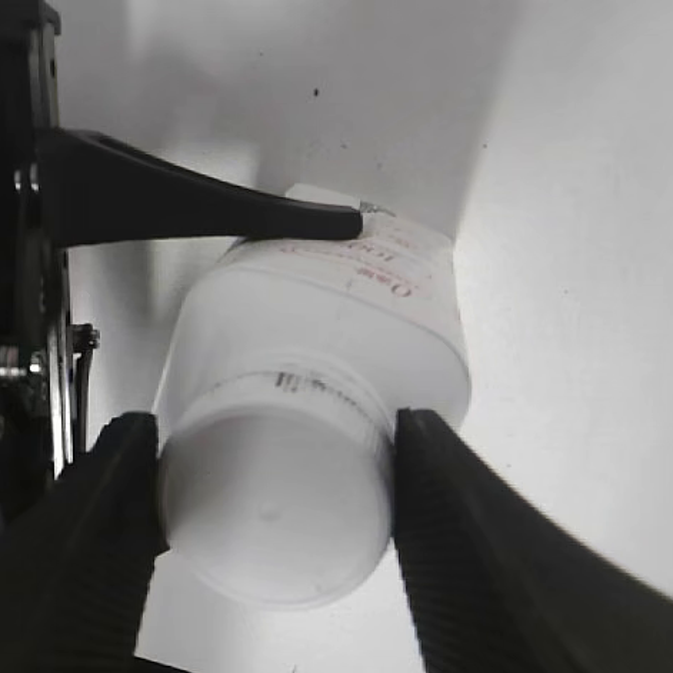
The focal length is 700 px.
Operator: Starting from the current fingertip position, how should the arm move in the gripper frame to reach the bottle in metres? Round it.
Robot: right: 0.00, up: 0.02, forward: 0.01
